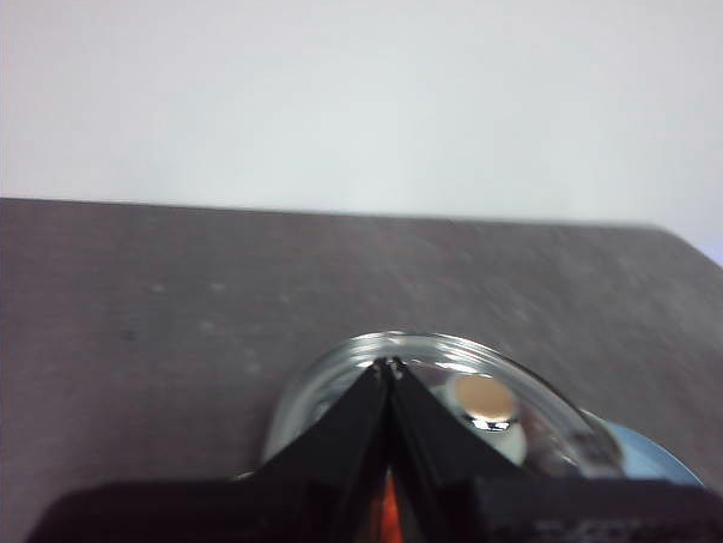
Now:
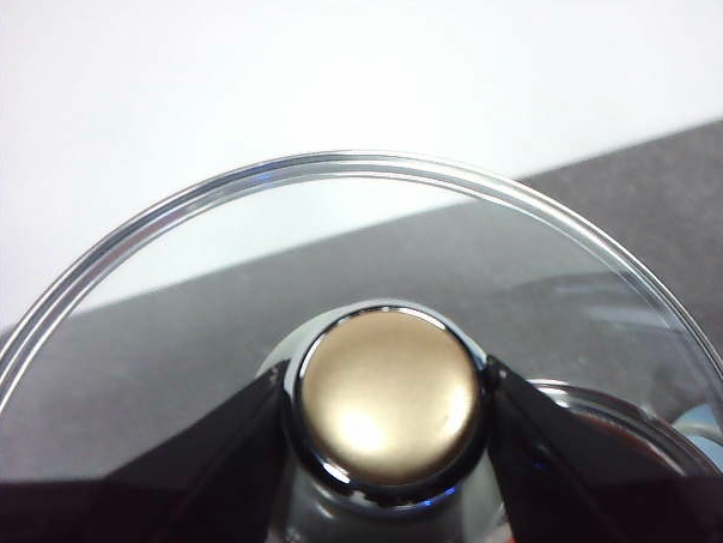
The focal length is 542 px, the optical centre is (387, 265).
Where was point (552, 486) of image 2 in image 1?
on the gripper
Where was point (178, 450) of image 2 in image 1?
on the gripper
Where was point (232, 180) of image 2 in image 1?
moved
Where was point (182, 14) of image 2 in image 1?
out of view
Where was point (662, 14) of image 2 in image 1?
[591, 109]
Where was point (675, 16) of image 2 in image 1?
[600, 114]
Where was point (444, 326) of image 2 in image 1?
moved
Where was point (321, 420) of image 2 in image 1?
moved
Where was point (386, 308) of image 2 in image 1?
moved
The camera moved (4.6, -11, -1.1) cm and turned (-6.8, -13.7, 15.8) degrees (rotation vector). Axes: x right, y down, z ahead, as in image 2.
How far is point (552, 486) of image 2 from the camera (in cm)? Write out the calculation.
Match in image 1: it moves with the camera, so can't triangulate
Estimated depth ≈ 8.8 cm
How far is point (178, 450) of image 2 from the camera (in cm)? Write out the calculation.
Match in image 1: it moves with the camera, so can't triangulate
Estimated depth ≈ 8.7 cm
